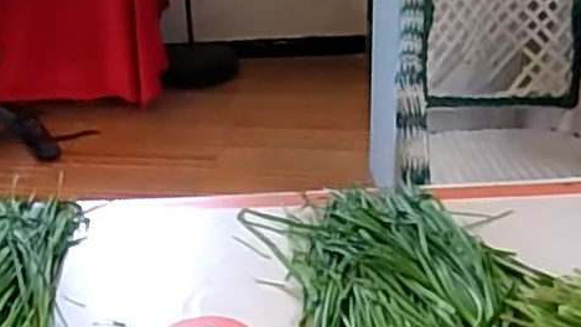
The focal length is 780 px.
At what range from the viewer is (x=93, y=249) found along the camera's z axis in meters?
0.84

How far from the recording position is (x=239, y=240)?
84.7 cm

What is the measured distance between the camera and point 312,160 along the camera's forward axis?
2.77 metres

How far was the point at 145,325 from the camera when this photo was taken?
70.4cm

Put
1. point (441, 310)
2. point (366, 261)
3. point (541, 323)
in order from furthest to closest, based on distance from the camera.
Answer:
point (366, 261), point (441, 310), point (541, 323)

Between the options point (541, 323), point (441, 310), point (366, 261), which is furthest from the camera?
point (366, 261)

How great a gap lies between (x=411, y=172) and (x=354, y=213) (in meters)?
0.75

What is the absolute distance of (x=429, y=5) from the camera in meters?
1.91

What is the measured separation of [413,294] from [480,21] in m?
1.41

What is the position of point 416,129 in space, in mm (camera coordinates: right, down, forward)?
(254, -66, 1591)

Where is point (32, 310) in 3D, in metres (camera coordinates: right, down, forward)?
(-0.233, 0.133, 0.693)

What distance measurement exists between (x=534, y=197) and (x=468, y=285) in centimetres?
24.0

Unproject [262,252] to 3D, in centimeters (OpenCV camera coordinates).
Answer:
(-3.0, 9.4, 81.8)

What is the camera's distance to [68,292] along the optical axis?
29.75 inches

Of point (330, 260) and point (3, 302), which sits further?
point (330, 260)

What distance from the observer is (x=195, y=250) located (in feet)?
2.75

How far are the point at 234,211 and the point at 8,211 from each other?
10.13 inches

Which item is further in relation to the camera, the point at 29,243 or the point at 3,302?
the point at 29,243

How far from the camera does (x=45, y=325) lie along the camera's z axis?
68.1cm

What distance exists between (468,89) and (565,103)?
23.8 centimetres

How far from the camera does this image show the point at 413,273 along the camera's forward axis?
729 mm

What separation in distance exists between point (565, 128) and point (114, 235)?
4.802ft
